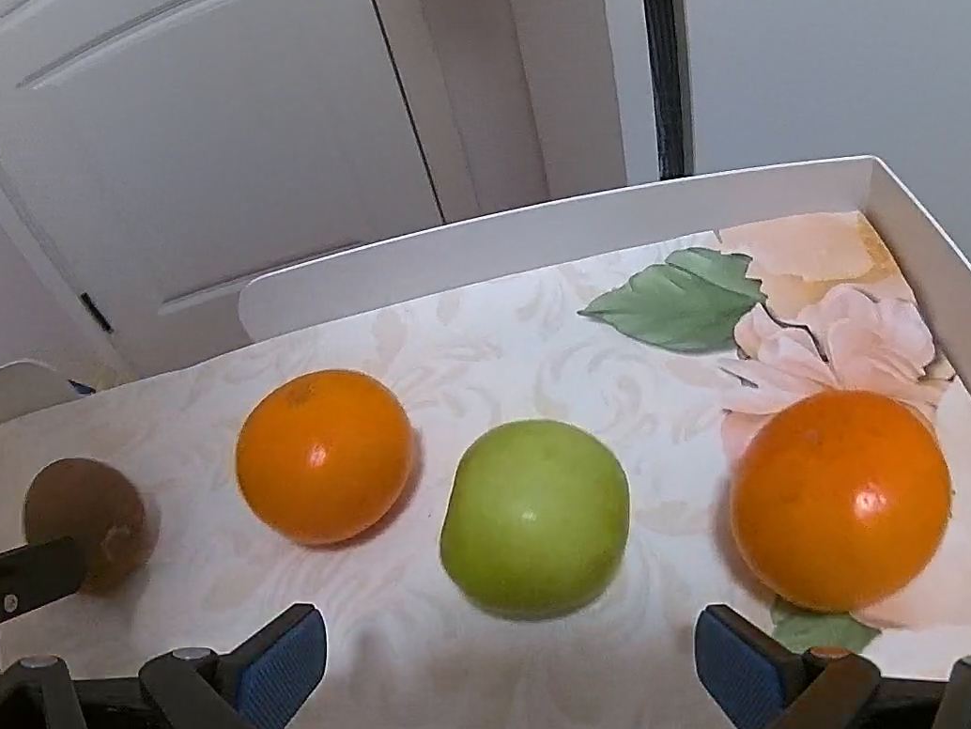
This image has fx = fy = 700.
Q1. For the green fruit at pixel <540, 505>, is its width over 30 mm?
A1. yes

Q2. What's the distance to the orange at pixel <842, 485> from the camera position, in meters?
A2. approximately 0.154 m

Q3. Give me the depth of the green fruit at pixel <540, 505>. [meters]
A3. approximately 0.171 m

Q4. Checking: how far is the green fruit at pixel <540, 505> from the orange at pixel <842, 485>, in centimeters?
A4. approximately 7.4 cm

